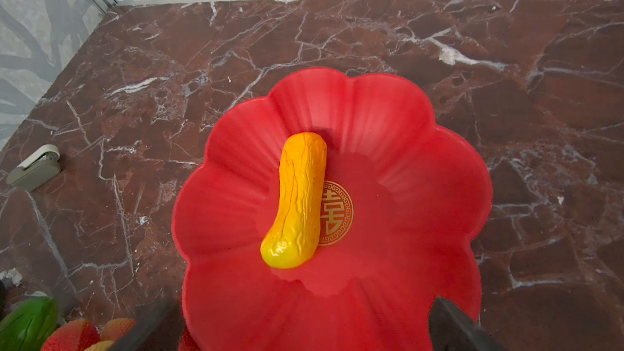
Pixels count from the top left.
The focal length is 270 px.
If the red-yellow strawberry-like fruit at [76, 335] started tipping sideways toward the gold emblem, which side of the red-yellow strawberry-like fruit at [76, 335], right or left as the camera sees it, would need a brace?
Answer: right
On a mirror-reversed display of this view, which side of the gold emblem would the red-yellow strawberry-like fruit at [76, 335] show up on, right or left?
Answer: right
Scanning upward from the bottom edge of the image, which of the gold emblem or the red-yellow strawberry-like fruit at [76, 335] do you hit first?
Answer: the red-yellow strawberry-like fruit
Ranking the objects by how close they appear to the image's bottom edge, closest first, does the gold emblem rank above the red-yellow strawberry-like fruit at [76, 335]?
Answer: no
